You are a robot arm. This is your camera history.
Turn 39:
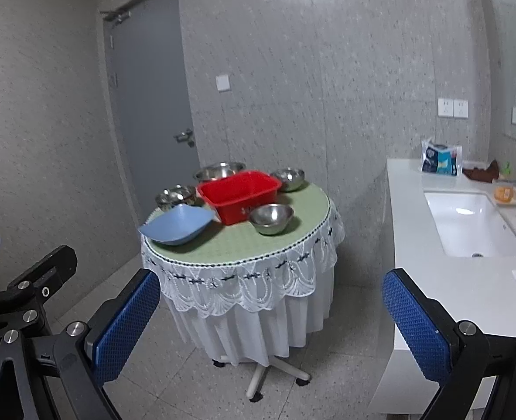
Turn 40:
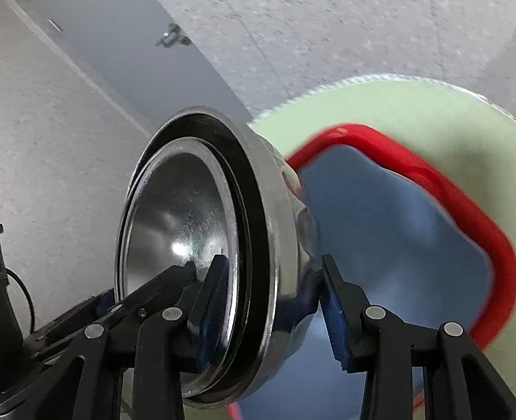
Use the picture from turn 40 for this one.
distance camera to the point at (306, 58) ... 78 cm
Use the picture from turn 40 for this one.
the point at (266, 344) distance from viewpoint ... 9 cm
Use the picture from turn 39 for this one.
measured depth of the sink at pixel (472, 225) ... 78 cm
